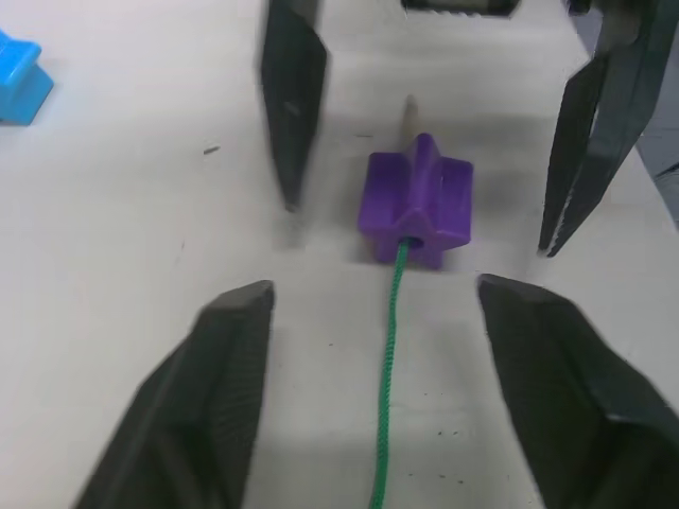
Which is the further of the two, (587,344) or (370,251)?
(370,251)

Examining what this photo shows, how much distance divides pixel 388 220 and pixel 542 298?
51mm

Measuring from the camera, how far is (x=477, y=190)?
147mm

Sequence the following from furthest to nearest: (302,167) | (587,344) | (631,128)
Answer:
(302,167), (631,128), (587,344)

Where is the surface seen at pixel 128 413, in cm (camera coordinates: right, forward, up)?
(-3.2, 6.2, -2.4)

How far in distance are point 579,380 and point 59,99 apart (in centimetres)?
23.0

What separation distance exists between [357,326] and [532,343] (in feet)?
0.194

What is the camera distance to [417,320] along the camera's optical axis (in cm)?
12.3

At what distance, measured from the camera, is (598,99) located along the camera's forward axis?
9.8 centimetres

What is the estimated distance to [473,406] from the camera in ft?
0.359

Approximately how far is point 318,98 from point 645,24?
83mm

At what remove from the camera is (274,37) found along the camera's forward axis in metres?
0.113

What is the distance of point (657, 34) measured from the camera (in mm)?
93

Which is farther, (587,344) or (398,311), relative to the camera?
(398,311)

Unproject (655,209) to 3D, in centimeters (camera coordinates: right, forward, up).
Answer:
(10.7, 14.1, 1.5)

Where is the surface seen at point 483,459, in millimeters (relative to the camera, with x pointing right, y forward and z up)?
(35, 103, -52)

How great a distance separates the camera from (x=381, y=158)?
0.430ft

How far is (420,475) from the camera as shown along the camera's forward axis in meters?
0.103

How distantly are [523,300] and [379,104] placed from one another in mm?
119

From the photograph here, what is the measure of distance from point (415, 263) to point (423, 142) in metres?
0.037

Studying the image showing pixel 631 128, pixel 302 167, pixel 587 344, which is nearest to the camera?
pixel 587 344

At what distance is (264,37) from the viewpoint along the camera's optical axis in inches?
4.45

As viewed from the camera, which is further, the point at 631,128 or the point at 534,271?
the point at 534,271
